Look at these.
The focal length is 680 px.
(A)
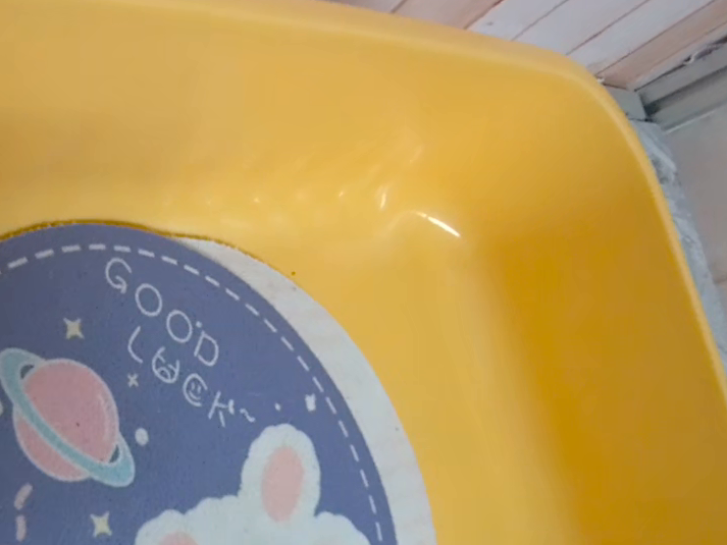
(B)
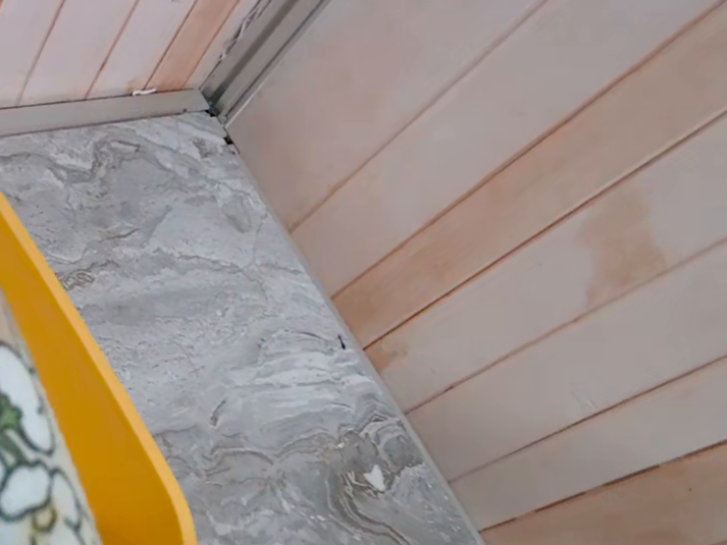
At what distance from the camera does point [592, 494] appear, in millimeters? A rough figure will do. 632
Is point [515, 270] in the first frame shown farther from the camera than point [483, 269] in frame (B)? no
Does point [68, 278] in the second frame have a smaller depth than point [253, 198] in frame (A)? no
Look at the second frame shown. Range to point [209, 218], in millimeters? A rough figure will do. 523
